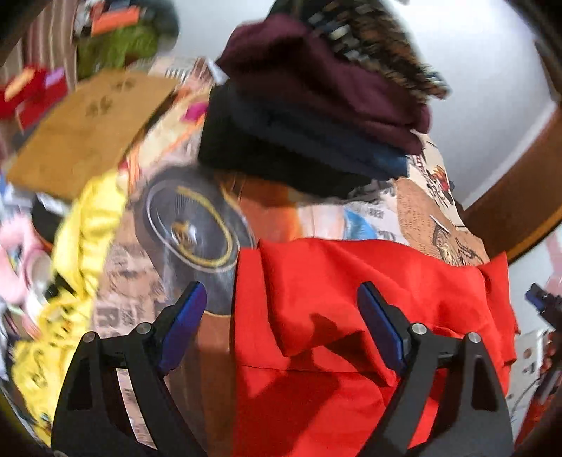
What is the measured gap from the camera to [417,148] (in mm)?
242

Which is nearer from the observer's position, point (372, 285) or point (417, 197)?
point (372, 285)

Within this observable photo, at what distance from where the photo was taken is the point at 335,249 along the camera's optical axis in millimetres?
187

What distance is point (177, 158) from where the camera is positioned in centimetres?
22.5

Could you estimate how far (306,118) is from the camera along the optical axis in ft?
0.595

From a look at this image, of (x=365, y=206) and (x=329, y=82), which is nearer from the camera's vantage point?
(x=329, y=82)

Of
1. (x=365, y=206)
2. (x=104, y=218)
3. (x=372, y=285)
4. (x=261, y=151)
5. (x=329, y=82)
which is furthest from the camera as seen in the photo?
(x=365, y=206)

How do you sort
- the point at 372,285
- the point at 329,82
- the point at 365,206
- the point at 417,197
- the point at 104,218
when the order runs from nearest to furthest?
the point at 372,285, the point at 329,82, the point at 104,218, the point at 365,206, the point at 417,197

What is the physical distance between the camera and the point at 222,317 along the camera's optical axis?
0.174m

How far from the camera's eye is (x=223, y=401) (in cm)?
13.1

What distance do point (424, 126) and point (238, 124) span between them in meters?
0.222

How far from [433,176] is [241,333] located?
726 mm

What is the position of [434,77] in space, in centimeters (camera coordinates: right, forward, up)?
(15.7, 13.6, 15.3)

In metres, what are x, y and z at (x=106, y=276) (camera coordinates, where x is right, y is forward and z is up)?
(-0.162, 0.148, -0.046)

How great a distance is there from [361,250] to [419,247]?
0.174 meters

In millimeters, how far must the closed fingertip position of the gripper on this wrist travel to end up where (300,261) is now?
55

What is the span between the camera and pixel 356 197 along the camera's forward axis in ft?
1.054

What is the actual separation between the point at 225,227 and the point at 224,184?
0.178 ft

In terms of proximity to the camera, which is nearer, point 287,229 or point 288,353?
point 288,353

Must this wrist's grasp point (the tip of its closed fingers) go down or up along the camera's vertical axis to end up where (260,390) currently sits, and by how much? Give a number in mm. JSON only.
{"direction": "down", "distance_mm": 84}

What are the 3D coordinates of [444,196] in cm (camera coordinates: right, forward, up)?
(52.7, 54.0, 9.8)

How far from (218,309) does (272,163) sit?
17.5 centimetres

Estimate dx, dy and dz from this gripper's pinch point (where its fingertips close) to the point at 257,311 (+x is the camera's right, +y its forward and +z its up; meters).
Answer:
(-0.018, 0.028, -0.031)

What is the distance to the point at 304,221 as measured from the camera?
26.2 centimetres

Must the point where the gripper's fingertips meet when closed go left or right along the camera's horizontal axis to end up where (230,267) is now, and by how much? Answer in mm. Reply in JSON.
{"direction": "left", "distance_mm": 47}

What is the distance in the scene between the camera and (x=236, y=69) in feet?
0.394

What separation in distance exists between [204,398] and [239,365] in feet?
0.166
